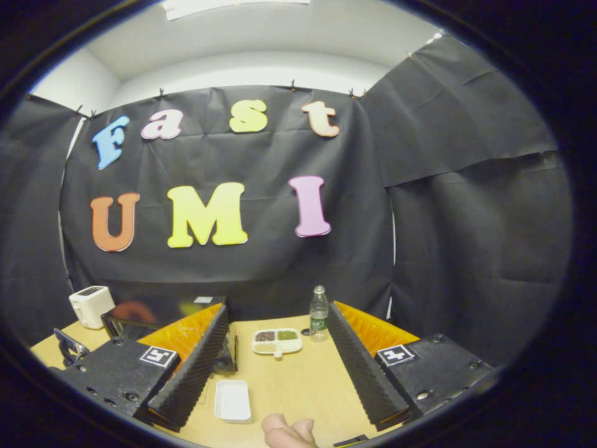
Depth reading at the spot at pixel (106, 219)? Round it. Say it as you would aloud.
Fifty-nine centimetres.
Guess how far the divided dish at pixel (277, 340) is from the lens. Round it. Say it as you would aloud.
Fifty-five centimetres.
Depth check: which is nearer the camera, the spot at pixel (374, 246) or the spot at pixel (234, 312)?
The spot at pixel (234, 312).
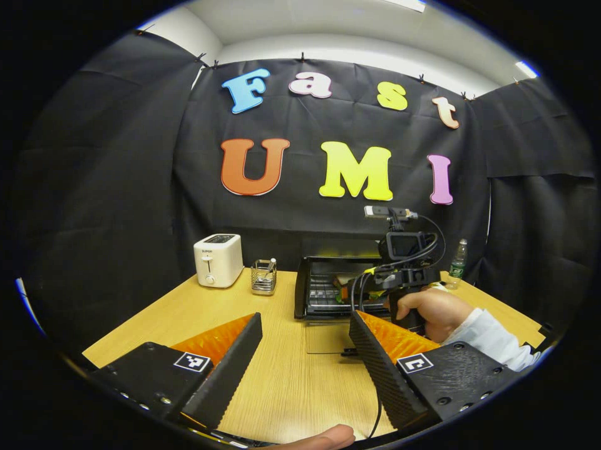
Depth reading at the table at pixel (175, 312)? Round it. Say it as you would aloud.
Thirty-seven centimetres.
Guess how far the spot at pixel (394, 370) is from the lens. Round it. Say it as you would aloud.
Six centimetres.
